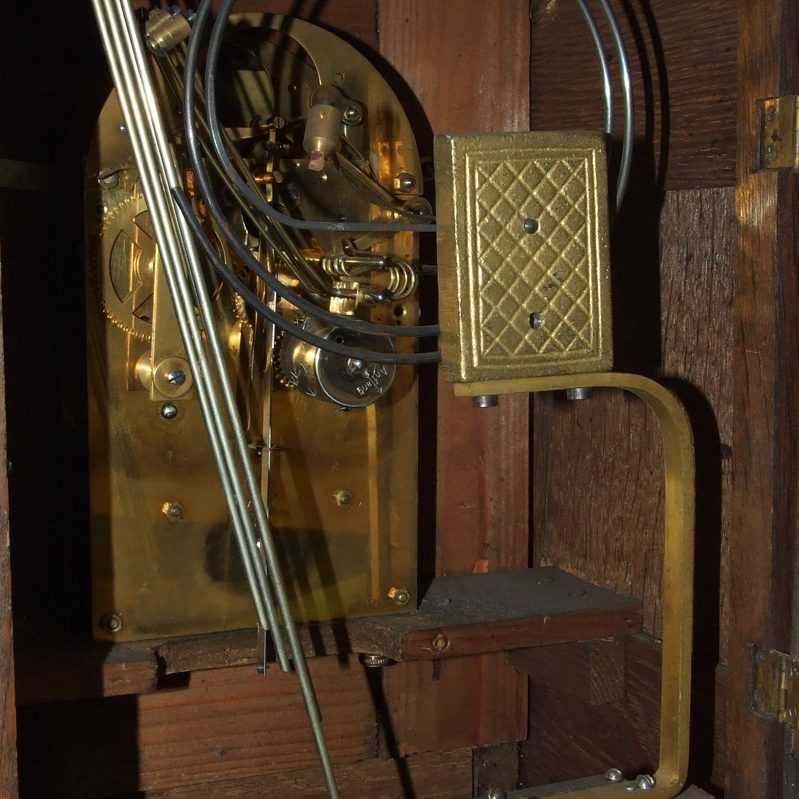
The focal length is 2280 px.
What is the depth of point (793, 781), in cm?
67.7
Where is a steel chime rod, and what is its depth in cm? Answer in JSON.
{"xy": [201, 339], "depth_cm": 70.9}
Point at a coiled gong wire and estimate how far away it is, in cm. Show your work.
Position in the image: (374, 227)
Opposite edges: (190, 221), (629, 79)
Size in pixels = √((629 − 190)² + (221 − 79)²) = 461 px
True size ≈ 14.0 cm
Depth = focal length × true size / size in pixels = 2280 × 14.0 / 461 = 69.2 cm
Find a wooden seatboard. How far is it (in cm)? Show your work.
Position in the image: (388, 636)
Opposite edges: (20, 674), (635, 602)
Size in pixels = √((635 − 20)² + (674 − 602)²) = 619 px
True size ≈ 20.6 cm
Depth = focal length × true size / size in pixels = 2280 × 20.6 / 619 = 75.9 cm
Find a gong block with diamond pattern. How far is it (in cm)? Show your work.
Position in the image: (524, 253)
Opposite edges: (521, 134), (527, 375)
Size in pixels = √((527 − 521)² + (375 − 134)²) = 241 px
True size ≈ 6.8 cm
Depth = focal length × true size / size in pixels = 2280 × 6.8 / 241 = 64.3 cm
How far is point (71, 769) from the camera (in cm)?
79.1
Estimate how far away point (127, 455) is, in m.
0.738
